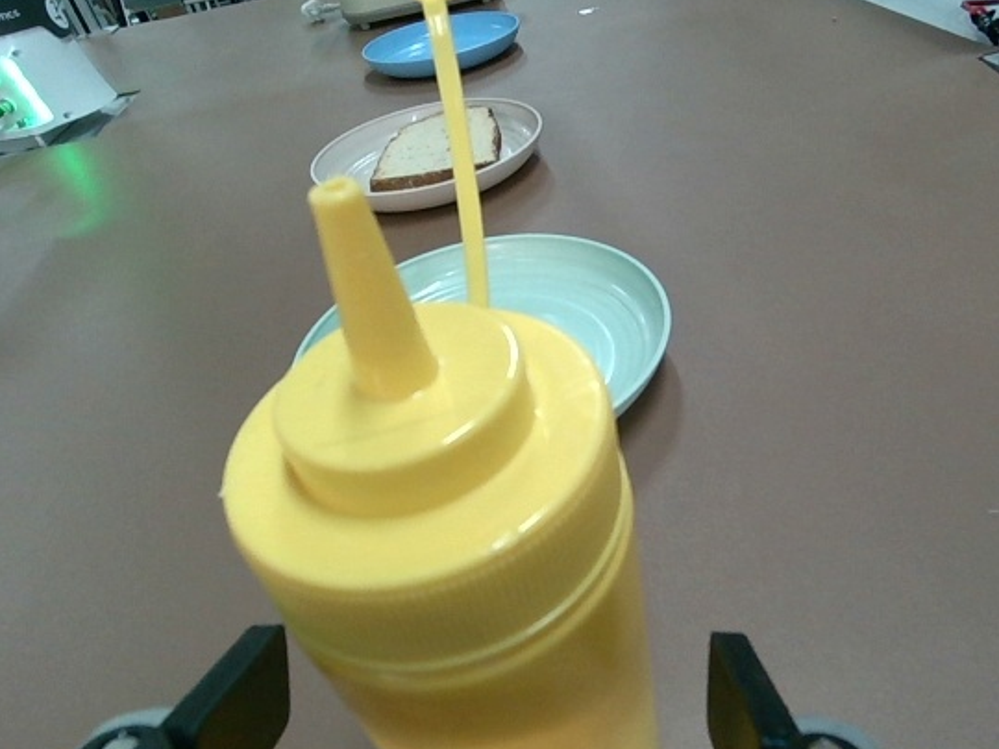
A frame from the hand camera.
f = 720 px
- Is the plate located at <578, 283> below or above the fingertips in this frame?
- The plate located at <578, 283> appears above the fingertips in the frame.
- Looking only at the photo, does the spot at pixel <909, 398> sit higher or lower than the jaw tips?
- In the photo, the spot at pixel <909, 398> appears higher than the jaw tips.
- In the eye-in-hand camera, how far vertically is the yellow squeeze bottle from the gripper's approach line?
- Looking through the wrist camera, the vertical separation between the gripper's forward line and the yellow squeeze bottle is 52 millimeters up.
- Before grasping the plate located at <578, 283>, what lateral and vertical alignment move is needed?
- Lining the jaws up with the plate located at <578, 283> requires a translation of 29 millimeters right and 90 millimeters up.
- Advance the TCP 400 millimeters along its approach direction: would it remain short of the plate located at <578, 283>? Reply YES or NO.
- NO
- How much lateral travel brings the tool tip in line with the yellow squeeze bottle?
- Taken left-right from the claw, the yellow squeeze bottle is located 6 millimeters left.
